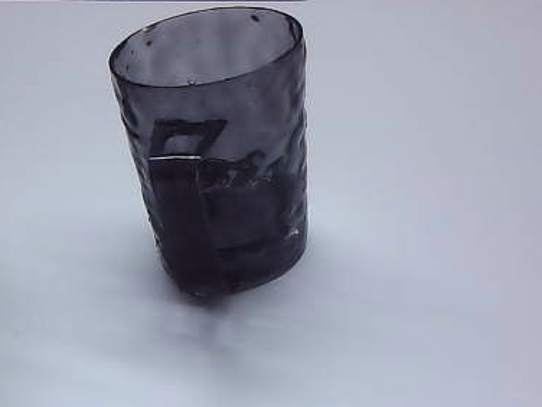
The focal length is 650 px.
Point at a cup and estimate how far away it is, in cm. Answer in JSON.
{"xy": [212, 160], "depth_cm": 24.7}
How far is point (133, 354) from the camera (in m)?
0.274
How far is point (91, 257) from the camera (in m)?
0.329
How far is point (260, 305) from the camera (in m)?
0.284
